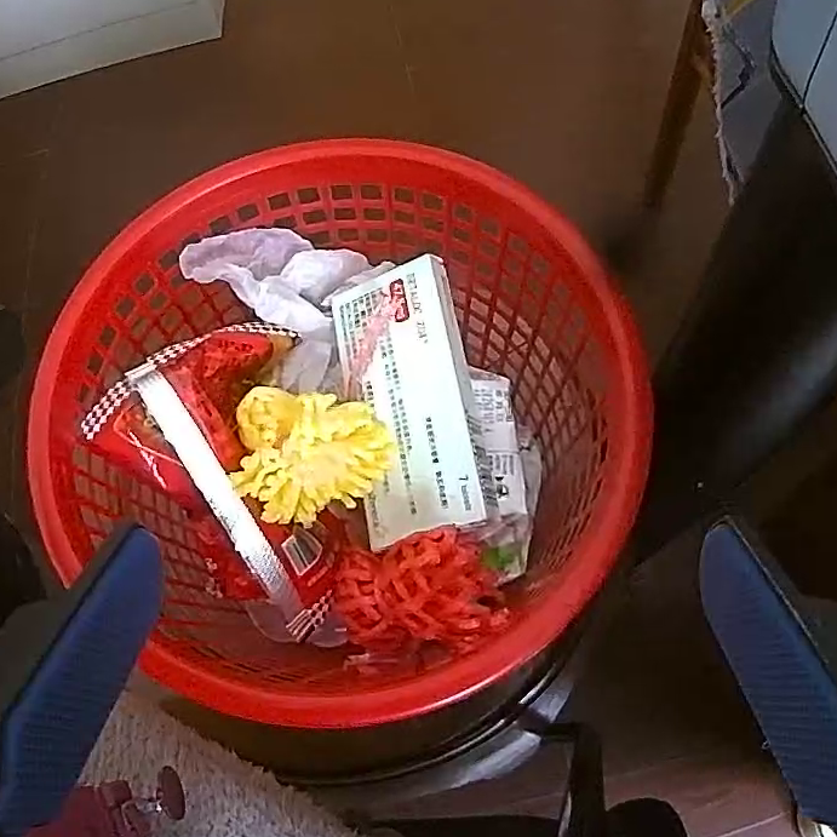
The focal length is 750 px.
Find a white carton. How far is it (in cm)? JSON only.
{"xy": [418, 399], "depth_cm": 26.6}
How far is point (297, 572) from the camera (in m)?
0.256
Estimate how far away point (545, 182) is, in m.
1.014
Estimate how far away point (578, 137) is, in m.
1.055
